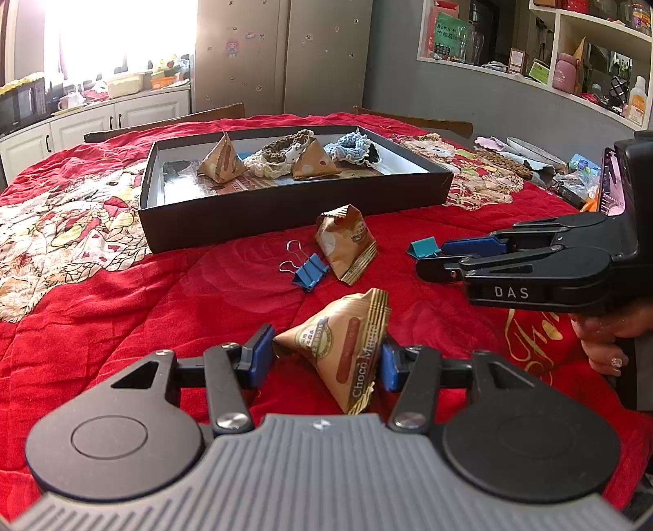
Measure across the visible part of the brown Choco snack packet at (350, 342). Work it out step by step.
Actual size ≈ 4.3 cm
Opposite edges: (319, 373), (388, 306)
Apparent size = √((388 − 319)² + (373 − 306)²) = 96 px
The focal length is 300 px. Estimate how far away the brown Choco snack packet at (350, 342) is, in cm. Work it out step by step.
Depth = focal length × actual size ÷ apparent size = 300 × 4.3 ÷ 96 = 13.4 cm
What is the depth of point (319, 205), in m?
0.262
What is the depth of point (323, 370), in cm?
13.0
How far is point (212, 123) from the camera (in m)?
0.548
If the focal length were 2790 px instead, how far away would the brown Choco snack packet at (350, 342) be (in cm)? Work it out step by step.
Depth = focal length × actual size ÷ apparent size = 2790 × 4.3 ÷ 96 = 125.0 cm
